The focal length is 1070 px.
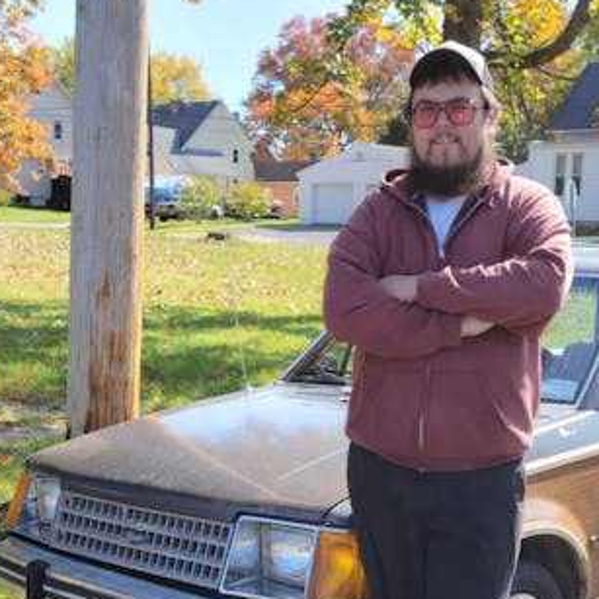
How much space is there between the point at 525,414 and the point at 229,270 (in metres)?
18.3

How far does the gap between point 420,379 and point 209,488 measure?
32.2 inches

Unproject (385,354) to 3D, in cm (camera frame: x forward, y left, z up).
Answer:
(295, -24, -15)

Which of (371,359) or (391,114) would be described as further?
(391,114)

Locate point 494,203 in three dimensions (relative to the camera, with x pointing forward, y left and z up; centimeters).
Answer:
(308, -56, 27)

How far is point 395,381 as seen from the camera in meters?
3.01

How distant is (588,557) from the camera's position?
12.4 ft

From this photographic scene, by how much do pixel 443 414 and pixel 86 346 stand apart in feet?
9.15

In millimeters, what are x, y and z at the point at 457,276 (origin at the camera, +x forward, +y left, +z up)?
(2895, -428, 63)

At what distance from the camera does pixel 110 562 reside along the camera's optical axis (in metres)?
3.52

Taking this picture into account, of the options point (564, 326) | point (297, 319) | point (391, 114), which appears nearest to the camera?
point (564, 326)

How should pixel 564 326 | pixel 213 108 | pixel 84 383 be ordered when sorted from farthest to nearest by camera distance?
pixel 213 108, pixel 84 383, pixel 564 326

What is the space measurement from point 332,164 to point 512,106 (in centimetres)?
4375

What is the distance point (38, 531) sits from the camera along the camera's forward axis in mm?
3828

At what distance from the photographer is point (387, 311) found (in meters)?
2.93

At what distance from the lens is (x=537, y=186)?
3.23 m

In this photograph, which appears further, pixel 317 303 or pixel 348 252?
pixel 317 303

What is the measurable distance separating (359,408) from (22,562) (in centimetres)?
140

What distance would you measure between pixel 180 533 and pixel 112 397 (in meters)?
2.05

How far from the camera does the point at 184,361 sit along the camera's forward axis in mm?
10070

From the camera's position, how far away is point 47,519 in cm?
384

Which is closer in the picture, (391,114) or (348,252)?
(348,252)

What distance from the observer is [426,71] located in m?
3.10
